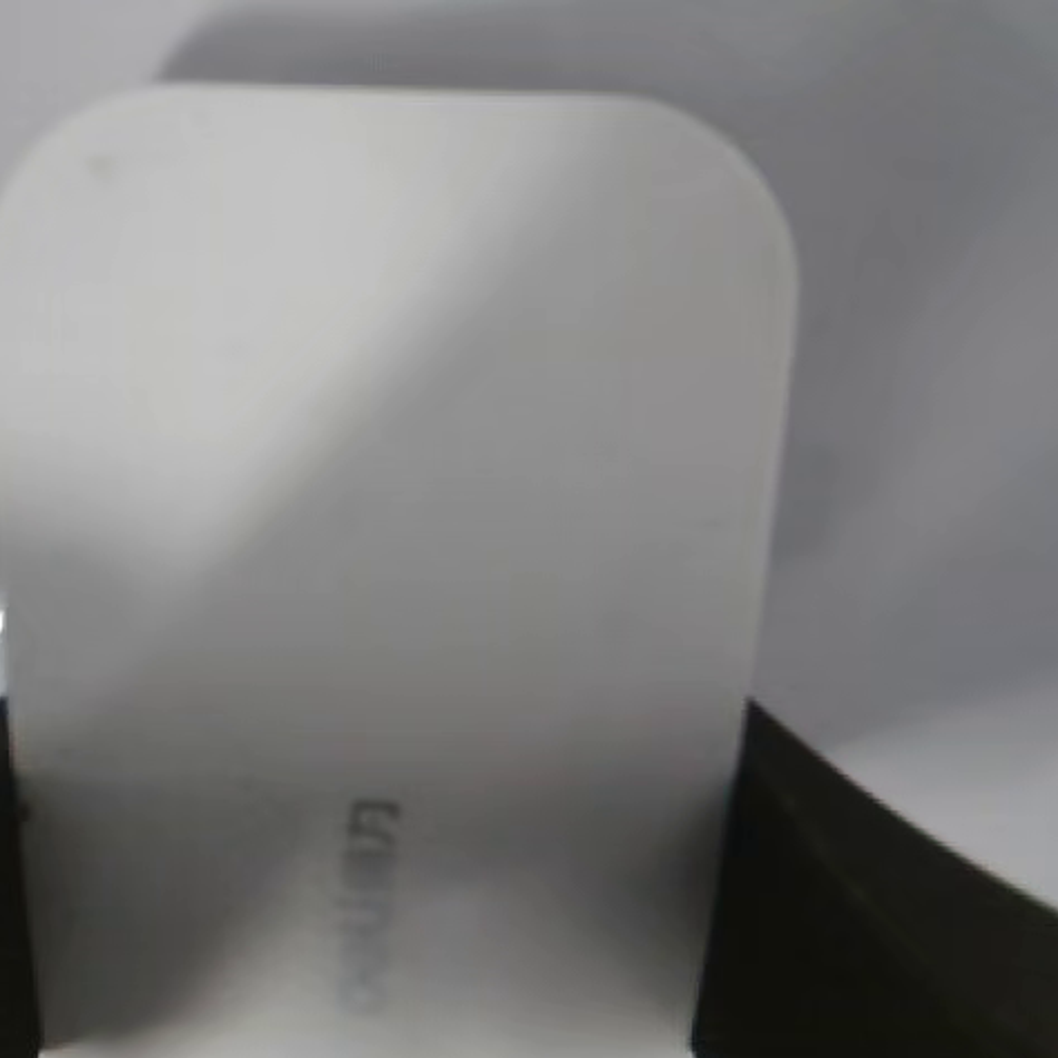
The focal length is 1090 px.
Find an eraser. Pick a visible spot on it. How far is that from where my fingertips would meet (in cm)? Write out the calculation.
Where the fingertips would meet: at (360, 724), depth ≈ 12.1 cm
Eraser: at (389, 449), depth ≈ 8.4 cm
Forward = object depth − fingertip depth = 8.4 − 12.1 = -3.7 cm
Right of the fingertips ≈ 0.3 cm
Down from the fingertips ≈ -2.9 cm
Straight-line distance = √(forward² + right² + down²) = √((-3.7)² + 0.3² + (-2.9)²) = 4.7 cm
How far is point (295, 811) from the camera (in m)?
0.09
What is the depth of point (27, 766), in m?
0.09
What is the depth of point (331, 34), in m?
0.11
